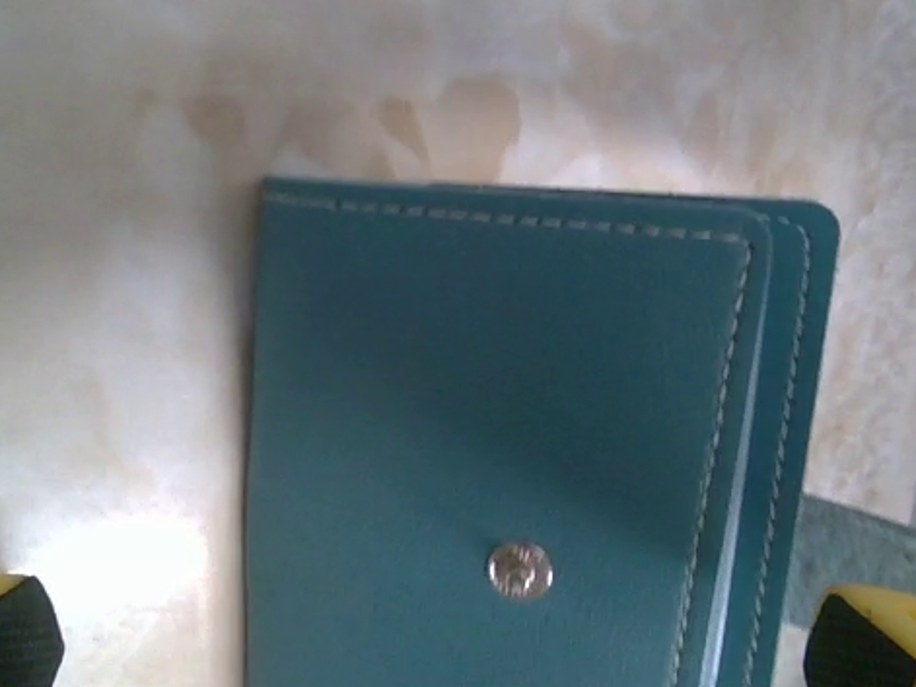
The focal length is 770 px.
Please say if the teal folding wallet at x=563, y=376 is on the left or right of the tool.
a. right b. left
a. right
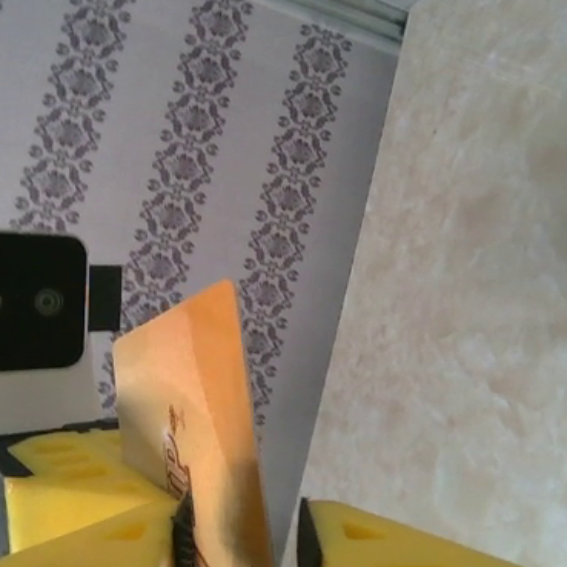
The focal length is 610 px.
Please say if the orange-tan card at x=182, y=375 is on the left or right of the tool.
a. left b. right
a. left
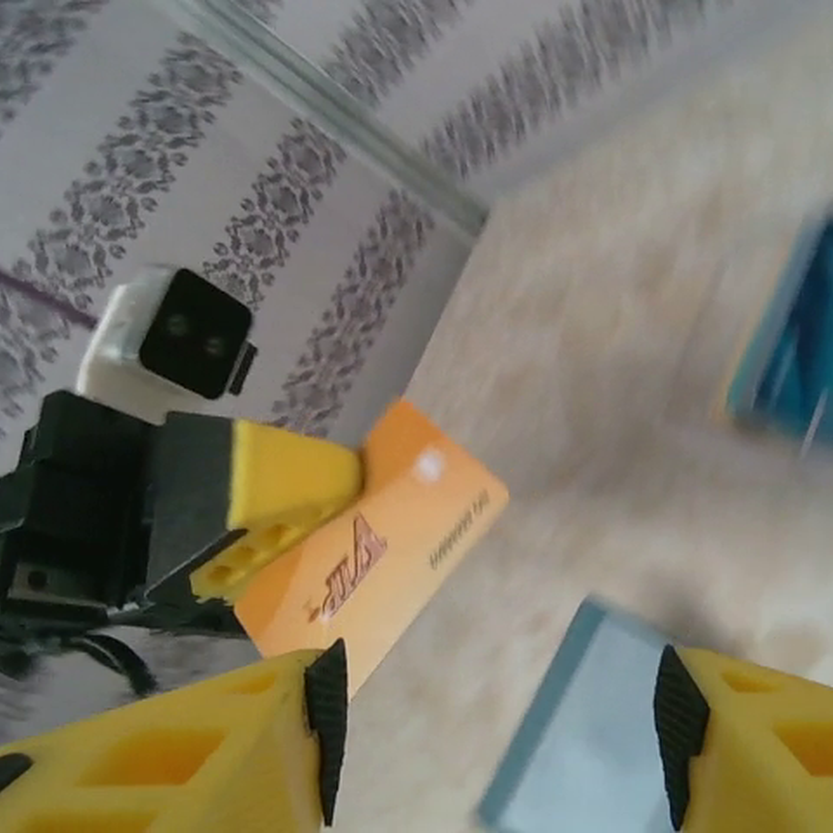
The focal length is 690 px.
Please say if the orange-tan card at x=363, y=577 is on the left or right of the tool.
a. left b. right
a. left
